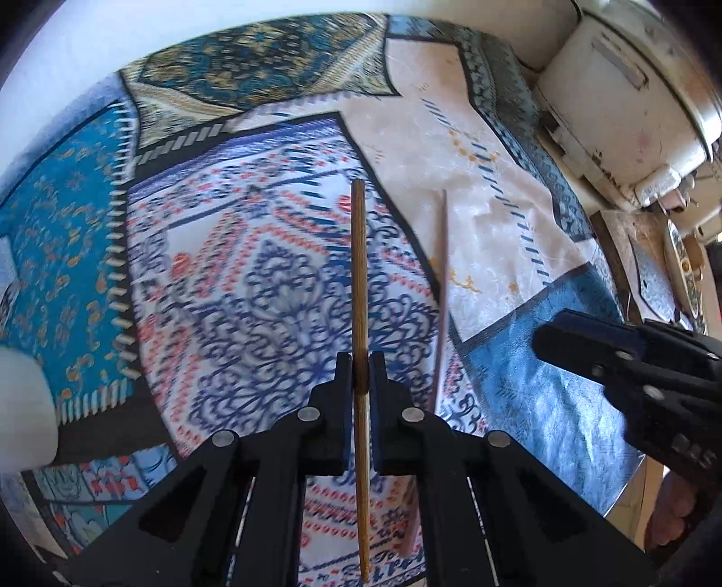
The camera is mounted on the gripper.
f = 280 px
point (257, 446) or point (205, 97) in front - Point (257, 446)
deeper of point (145, 192) and point (561, 320) - Point (145, 192)
line length point (478, 393) to point (561, 320) - 6.5 centimeters
point (171, 264) depth value - 13.3 centimeters
